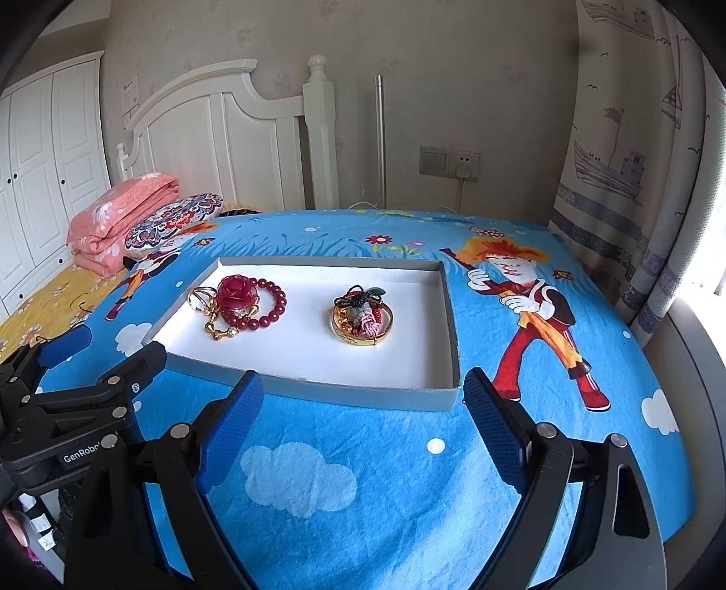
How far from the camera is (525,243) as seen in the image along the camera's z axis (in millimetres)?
427

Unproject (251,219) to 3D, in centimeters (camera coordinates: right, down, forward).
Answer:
(-22.9, -16.1, 51.4)

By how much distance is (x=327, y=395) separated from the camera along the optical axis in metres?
0.196

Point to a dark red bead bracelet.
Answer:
[272, 311]

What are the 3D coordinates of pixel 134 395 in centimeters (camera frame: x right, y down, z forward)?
(-11.6, 4.8, 9.8)

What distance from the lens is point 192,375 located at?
220 mm

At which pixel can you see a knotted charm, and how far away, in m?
[363, 318], 0.248 m

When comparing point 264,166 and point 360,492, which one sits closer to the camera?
point 360,492

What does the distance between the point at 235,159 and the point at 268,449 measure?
1048mm

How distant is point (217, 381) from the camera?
21.6 centimetres

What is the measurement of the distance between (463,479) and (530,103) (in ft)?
2.815

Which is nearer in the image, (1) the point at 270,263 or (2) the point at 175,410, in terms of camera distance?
(2) the point at 175,410

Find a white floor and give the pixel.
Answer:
(358,365)

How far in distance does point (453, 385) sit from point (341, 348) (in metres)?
0.103

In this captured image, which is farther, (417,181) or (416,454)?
(417,181)

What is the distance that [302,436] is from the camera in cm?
18.3

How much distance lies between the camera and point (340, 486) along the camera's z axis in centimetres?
15.3

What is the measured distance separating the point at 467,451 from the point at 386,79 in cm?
87.9

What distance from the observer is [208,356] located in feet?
0.795

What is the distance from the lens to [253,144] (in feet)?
2.718
